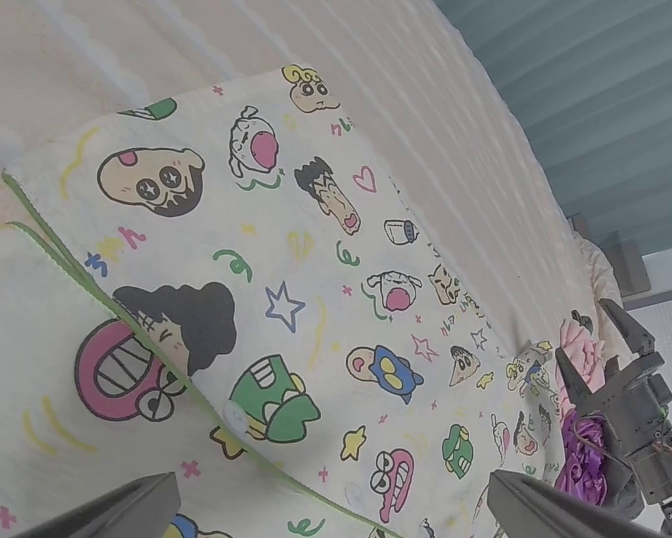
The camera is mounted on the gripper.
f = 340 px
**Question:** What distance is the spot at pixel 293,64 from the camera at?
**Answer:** 25.3 cm

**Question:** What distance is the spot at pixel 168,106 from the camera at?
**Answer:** 17.4 cm

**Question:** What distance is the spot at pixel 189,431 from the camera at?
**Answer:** 12.3 cm

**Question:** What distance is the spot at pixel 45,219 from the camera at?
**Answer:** 11.4 cm

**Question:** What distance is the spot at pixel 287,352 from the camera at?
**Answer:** 17.2 cm

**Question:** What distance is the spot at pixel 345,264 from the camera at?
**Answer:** 22.6 cm

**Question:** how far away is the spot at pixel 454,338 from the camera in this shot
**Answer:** 29.8 cm

